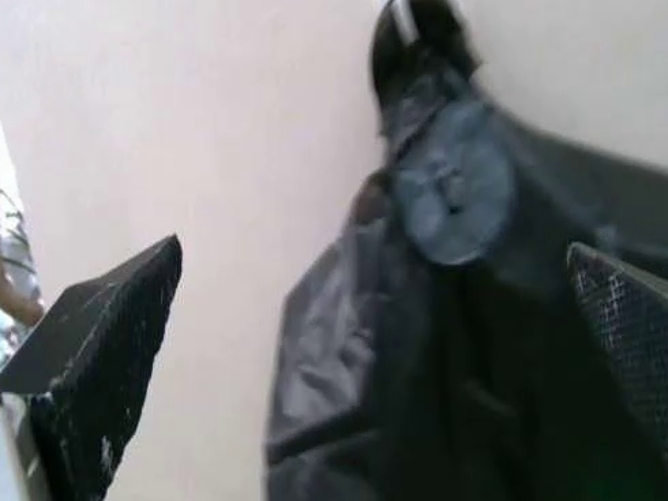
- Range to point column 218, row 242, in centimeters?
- 39.6 cm
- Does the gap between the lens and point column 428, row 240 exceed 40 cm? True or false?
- false
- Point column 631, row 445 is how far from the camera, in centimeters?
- 22.7 cm
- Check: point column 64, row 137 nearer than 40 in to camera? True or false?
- true
